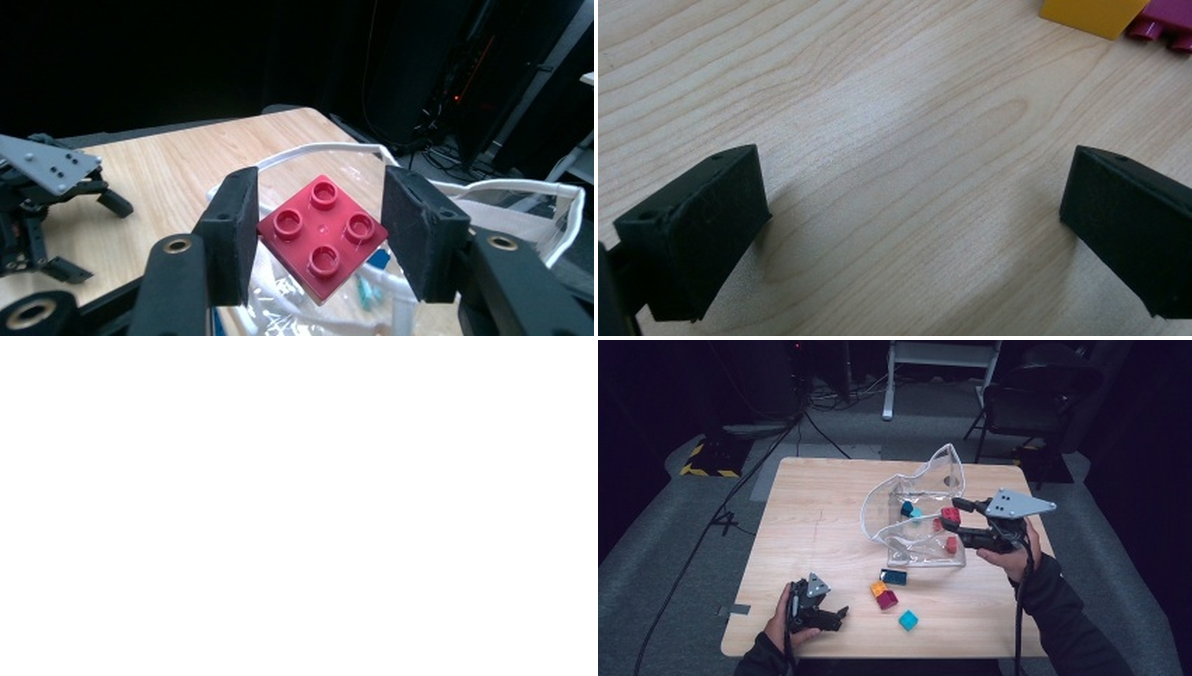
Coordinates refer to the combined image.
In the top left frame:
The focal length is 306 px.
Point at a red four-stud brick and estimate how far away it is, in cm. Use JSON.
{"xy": [323, 235], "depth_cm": 9.4}
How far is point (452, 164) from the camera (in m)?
1.896
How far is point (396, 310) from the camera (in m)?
0.153
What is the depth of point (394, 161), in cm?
27.8
